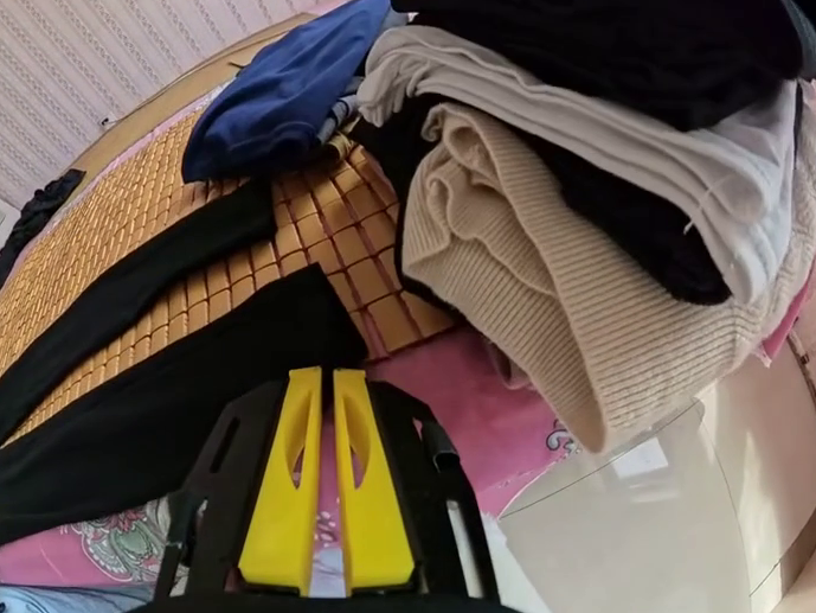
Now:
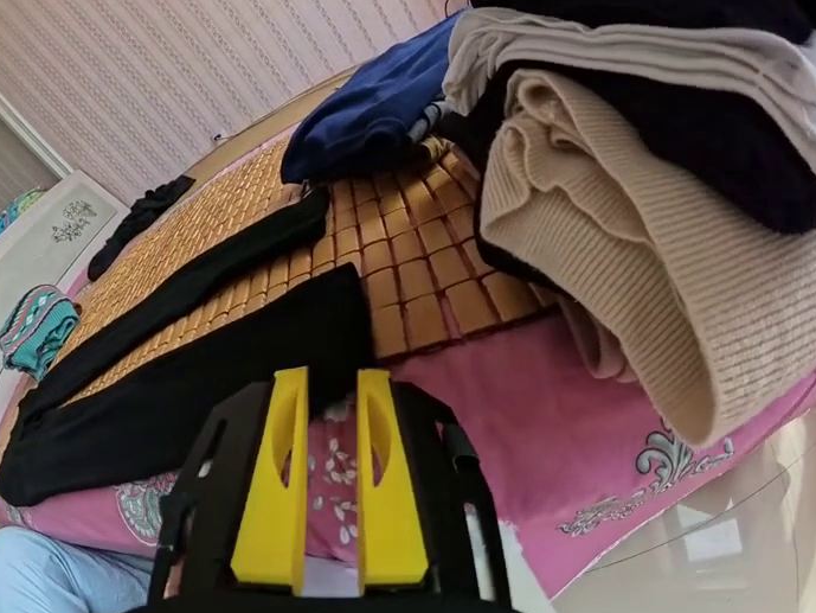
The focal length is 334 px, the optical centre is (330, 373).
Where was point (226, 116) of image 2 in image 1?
[114, 98]
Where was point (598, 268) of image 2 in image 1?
[511, 313]
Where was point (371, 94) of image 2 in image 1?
[274, 85]
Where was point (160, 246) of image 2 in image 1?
[58, 254]
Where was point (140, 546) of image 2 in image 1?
[113, 582]
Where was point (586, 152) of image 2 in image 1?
[505, 200]
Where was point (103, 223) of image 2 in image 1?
out of view
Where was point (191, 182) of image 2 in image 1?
[81, 175]
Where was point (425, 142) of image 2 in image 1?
[333, 142]
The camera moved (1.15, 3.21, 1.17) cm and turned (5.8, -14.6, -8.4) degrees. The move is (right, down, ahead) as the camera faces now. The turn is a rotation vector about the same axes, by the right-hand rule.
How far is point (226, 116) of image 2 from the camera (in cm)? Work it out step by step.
Same point in image 1: (114, 98)
Lens distortion: too large to triangulate
Depth ≈ 136.4 cm
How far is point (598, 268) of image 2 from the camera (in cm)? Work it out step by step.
Same point in image 1: (511, 313)
Lens distortion: too large to triangulate
Depth ≈ 8.0 cm
